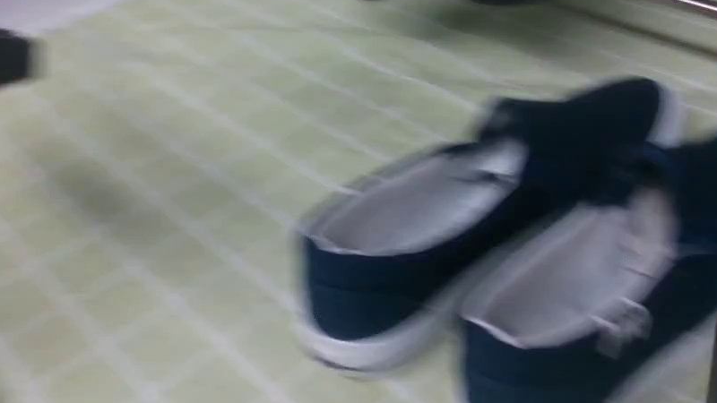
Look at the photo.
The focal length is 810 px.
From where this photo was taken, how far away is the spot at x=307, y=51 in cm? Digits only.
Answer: 68
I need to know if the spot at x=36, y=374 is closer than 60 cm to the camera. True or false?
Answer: true
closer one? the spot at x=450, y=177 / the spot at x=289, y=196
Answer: spot at x=450, y=177
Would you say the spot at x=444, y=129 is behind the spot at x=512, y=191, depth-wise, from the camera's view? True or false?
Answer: true
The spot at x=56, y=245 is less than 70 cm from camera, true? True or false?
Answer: true
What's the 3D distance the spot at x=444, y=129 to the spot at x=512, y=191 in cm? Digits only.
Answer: 17
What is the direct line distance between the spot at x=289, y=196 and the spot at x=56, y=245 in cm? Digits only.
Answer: 14
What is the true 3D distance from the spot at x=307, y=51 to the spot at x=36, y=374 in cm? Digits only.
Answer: 35
